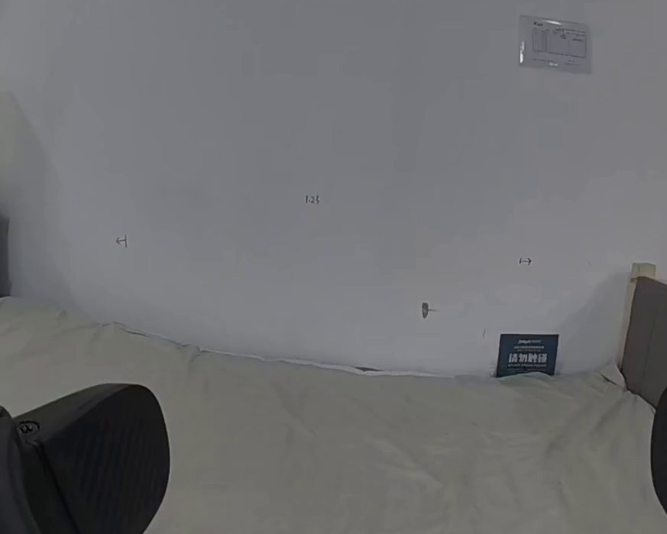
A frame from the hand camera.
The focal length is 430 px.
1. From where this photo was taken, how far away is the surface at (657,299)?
Roughly 86.8 centimetres
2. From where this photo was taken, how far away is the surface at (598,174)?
Roughly 104.8 centimetres
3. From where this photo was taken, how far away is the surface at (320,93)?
Roughly 115.9 centimetres
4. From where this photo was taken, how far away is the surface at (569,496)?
Roughly 60.1 centimetres
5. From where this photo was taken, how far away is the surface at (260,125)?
Roughly 120.8 centimetres
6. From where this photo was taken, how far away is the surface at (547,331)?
Roughly 115.1 centimetres
